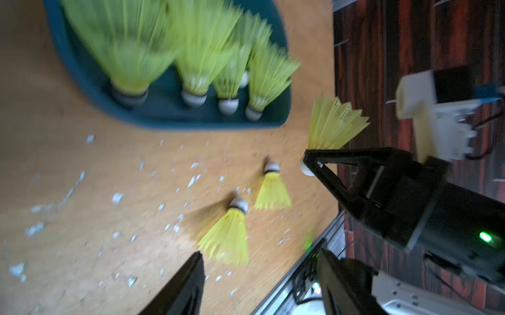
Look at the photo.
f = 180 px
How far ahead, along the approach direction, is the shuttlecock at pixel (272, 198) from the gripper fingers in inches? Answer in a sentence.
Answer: In the gripper's forward direction, the gap from the tips to the shuttlecock at pixel (272, 198) measures 6.8 inches.
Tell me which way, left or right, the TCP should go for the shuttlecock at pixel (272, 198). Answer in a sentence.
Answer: To bring the tool in line with the shuttlecock at pixel (272, 198), nudge it right.
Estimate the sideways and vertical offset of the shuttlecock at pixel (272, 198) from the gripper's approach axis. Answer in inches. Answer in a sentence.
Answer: The in-plane displacement from the gripper axis to the shuttlecock at pixel (272, 198) amounts to 1.1 inches to the right and 4.0 inches down.
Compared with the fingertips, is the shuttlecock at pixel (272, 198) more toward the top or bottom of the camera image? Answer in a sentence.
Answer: The shuttlecock at pixel (272, 198) is nearer the top of the camera image than the fingertips.
